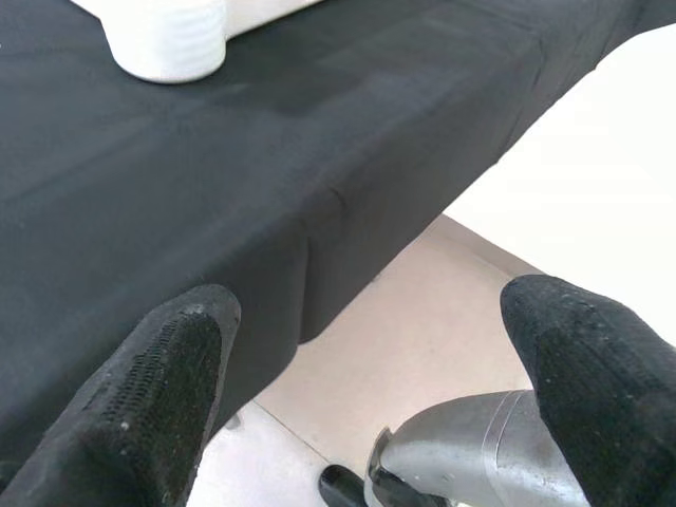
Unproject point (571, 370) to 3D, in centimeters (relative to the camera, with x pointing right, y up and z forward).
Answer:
(4.0, -2.0, 7.4)

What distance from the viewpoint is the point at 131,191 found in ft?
0.572

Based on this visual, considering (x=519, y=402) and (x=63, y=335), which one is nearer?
(x=63, y=335)

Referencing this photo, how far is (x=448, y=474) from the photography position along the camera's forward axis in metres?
0.417

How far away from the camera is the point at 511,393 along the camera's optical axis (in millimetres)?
381

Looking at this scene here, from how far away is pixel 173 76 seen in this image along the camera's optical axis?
21.3 centimetres

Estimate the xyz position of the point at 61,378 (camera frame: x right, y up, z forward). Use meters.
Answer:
(-0.082, -0.037, 0.126)

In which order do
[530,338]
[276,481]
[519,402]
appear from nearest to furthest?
[530,338] < [519,402] < [276,481]

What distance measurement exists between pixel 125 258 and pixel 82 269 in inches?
0.55

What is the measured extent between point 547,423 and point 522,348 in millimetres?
16

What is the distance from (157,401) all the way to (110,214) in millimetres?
124

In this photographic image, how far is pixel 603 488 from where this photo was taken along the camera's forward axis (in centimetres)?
6.6

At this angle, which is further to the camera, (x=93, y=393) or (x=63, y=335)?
(x=63, y=335)

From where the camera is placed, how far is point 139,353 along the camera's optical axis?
70mm

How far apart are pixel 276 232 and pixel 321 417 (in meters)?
0.772

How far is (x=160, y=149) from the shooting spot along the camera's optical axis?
0.618 feet

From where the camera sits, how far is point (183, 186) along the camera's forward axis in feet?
0.585

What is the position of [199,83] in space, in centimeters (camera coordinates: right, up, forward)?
(-7.2, 8.5, 21.8)

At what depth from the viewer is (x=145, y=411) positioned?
6.2cm

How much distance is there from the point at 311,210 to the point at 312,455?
0.758 meters

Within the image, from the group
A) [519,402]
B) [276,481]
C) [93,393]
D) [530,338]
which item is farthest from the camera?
[276,481]

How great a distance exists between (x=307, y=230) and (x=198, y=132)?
0.069 metres

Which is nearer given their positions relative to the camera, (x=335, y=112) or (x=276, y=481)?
(x=335, y=112)
